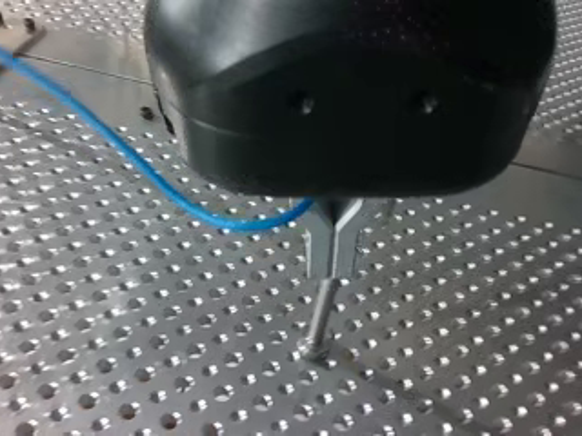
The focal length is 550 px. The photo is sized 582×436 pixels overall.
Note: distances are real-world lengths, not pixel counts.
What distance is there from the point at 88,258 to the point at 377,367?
0.577 feet

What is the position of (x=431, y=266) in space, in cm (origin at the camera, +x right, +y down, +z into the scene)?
(9.0, 3.1, 35.6)

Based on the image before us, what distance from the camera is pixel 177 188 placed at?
0.376m

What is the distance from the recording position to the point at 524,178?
1.446 feet

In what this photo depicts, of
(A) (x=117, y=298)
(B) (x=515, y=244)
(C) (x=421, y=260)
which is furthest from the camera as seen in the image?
(B) (x=515, y=244)

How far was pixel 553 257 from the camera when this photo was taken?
1.239 ft

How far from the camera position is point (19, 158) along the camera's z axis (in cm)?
37.6

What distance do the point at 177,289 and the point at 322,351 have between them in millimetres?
89

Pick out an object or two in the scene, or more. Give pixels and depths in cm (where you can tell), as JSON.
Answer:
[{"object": "thin post", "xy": [319, 318], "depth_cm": 27.7}, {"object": "blue cable", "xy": [106, 133]}]

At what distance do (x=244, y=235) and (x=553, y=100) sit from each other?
14.27 inches

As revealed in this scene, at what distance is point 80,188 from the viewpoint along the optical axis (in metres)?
0.363

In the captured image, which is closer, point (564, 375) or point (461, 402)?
point (461, 402)

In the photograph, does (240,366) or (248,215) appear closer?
(240,366)

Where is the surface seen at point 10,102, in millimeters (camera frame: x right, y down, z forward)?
(-212, -87, 420)

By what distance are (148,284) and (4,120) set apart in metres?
0.193

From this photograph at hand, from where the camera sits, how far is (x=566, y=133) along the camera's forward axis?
1.644 feet

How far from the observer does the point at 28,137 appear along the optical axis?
1.290 ft

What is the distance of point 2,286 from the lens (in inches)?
11.79
